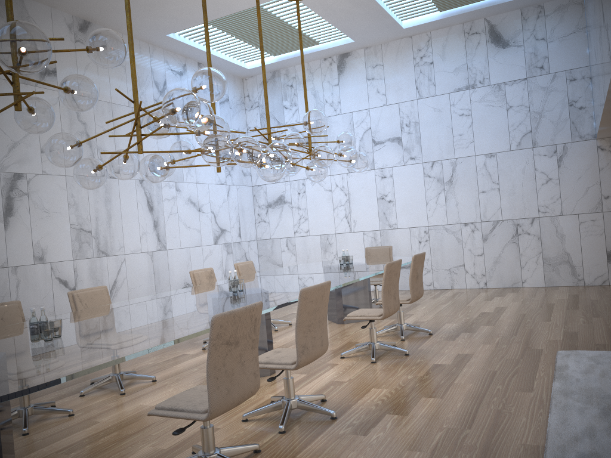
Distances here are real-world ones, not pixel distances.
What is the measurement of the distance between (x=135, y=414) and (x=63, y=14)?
638cm

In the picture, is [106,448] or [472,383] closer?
[106,448]

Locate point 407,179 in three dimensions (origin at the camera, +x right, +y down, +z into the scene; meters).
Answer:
(2.03, -0.98, 10.54)

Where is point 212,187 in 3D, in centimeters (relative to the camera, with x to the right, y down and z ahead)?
(-191, -85, 1091)

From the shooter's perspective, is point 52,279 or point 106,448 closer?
point 106,448

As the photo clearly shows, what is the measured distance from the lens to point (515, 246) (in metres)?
9.66

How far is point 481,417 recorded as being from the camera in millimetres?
3666

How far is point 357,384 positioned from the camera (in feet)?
15.3

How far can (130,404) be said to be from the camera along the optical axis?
466 cm

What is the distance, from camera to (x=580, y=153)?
29.9 feet

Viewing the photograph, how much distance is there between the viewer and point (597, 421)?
338cm

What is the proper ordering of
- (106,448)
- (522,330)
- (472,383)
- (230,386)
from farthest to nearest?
1. (522,330)
2. (472,383)
3. (106,448)
4. (230,386)

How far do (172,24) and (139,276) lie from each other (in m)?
4.25

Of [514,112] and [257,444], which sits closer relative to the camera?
[257,444]

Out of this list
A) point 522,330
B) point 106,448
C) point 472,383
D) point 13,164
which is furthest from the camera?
point 13,164

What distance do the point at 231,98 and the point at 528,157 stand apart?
6.31 m

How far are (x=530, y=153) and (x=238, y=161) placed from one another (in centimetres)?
669

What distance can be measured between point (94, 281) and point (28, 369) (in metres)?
5.81

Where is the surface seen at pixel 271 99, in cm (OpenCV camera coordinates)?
(-76, -292, 1190)

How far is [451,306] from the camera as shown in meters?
8.30

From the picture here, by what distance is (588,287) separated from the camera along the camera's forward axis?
29.3 ft

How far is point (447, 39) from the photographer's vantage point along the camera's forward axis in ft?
33.0

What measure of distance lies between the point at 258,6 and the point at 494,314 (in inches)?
200
